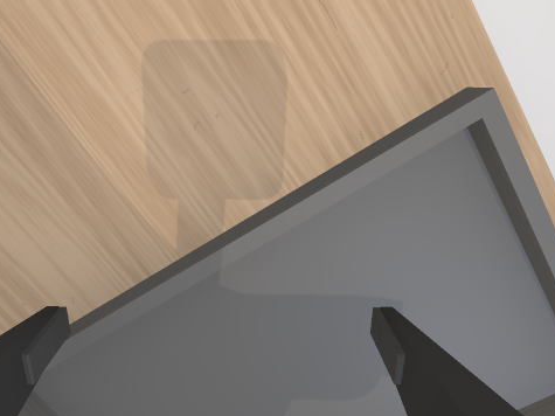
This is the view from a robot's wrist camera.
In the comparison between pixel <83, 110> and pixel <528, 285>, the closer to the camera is pixel <83, 110>.
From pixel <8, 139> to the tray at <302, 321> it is 4.6 inches.
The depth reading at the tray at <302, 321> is 5.8 inches.
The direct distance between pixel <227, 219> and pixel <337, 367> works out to 2.8 inches.
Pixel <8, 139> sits 5.0 inches from the camera.
